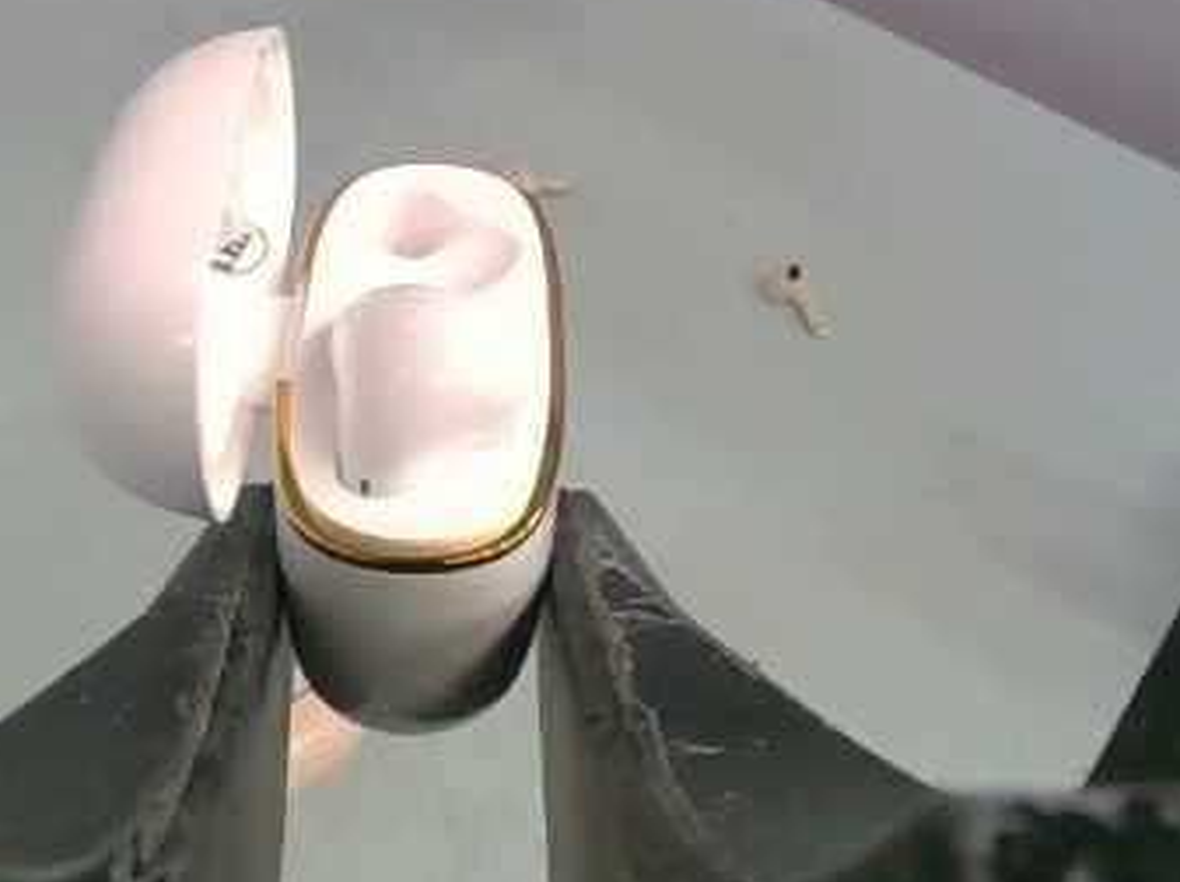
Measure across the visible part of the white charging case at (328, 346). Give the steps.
Actual size ≈ 4.9 cm
Opposite edges: (116, 124), (544, 572)
Size in pixels = sqrt((544 - 116)^2 + (572 - 124)^2) = 620 px
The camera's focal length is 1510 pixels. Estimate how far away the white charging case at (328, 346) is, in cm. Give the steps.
Distance from the camera = focal length * actual size / size in pixels = 1510 * 4.9 / 620 = 11.9 cm
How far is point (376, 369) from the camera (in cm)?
11.2
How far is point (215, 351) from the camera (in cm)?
11.1
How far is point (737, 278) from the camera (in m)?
0.574
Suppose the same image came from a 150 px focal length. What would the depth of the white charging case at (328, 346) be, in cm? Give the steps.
Distance from the camera = focal length * actual size / size in pixels = 150 * 4.9 / 620 = 1.2 cm
